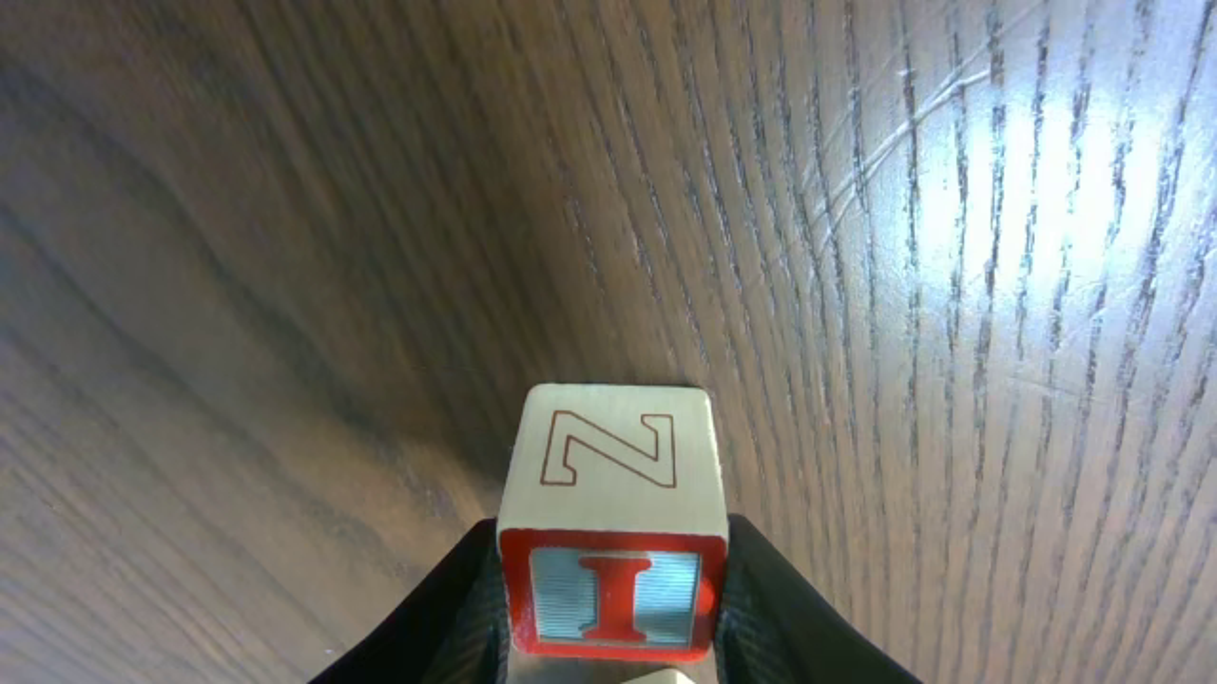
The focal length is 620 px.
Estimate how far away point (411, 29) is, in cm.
7.4
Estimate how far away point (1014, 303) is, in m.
0.090
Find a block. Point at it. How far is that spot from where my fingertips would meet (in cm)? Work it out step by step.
Where the fingertips would meet: at (601, 566), depth ≈ 9.5 cm
Block: at (615, 506), depth ≈ 8.0 cm
Forward = object depth - fingertip depth = 8.0 - 9.5 = -1.5 cm
Right of the fingertips ≈ 0.2 cm
Down from the fingertips ≈ -1.3 cm
Total distance = √(forward² + right² + down²) = √((-1.5)² + 0.2² + (-1.3)²) = 2.0 cm
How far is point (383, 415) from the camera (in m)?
0.108
